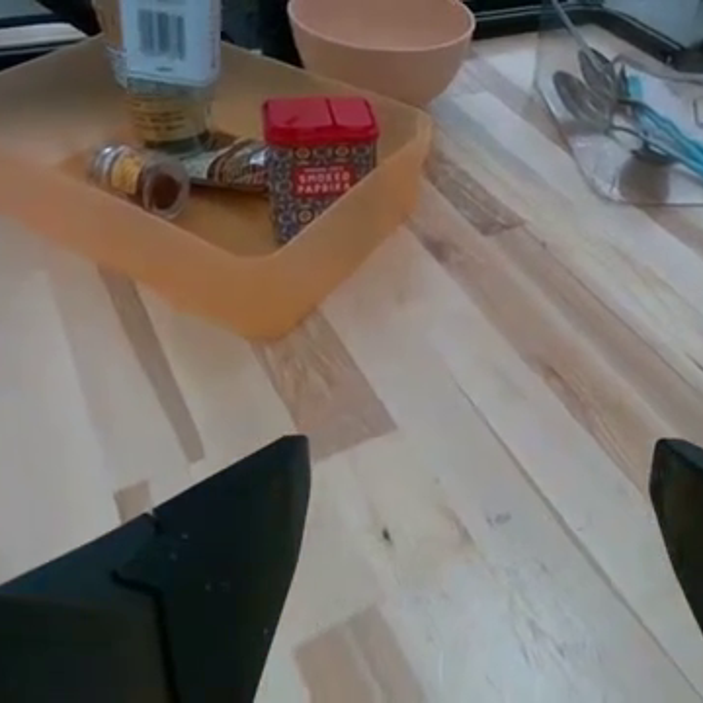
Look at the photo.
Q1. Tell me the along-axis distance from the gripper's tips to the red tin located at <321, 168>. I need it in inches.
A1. roughly 11.6 in

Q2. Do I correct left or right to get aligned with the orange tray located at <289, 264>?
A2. left

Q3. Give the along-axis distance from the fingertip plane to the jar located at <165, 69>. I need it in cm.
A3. roughly 31.4 cm

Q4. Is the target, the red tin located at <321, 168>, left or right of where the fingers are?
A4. left

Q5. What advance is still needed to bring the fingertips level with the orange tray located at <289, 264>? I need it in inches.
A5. roughly 8.9 in

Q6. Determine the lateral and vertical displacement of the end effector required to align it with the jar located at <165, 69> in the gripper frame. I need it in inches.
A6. left: 6.5 in, up: 3.3 in

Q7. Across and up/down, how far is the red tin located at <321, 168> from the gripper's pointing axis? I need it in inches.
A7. left: 2.8 in, up: 1.1 in

